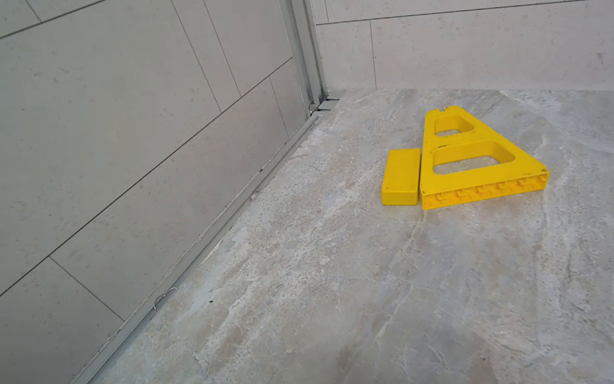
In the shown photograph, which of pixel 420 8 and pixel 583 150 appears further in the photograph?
pixel 420 8

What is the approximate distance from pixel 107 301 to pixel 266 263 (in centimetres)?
15.4

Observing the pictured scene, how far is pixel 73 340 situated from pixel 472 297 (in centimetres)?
31.3

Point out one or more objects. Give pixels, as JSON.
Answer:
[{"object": "yellow triangular bracket", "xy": [476, 160]}]

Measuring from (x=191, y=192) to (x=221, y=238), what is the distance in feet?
0.300

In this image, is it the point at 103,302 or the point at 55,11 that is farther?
the point at 103,302

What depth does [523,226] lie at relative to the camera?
0.693 feet

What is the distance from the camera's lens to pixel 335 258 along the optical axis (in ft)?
0.785

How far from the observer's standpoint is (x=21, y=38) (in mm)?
243

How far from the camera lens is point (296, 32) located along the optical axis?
46.3 centimetres

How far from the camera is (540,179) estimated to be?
9.05 inches

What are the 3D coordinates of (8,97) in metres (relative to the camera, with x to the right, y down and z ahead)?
(-0.194, -0.057, 0.239)

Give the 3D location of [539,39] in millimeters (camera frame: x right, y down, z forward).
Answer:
(254, -155, 340)

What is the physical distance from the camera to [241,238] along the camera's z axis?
284 mm

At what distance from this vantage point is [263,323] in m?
0.214

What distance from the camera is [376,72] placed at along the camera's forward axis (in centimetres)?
45.7

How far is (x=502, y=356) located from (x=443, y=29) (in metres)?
0.355

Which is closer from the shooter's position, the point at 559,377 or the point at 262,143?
the point at 559,377
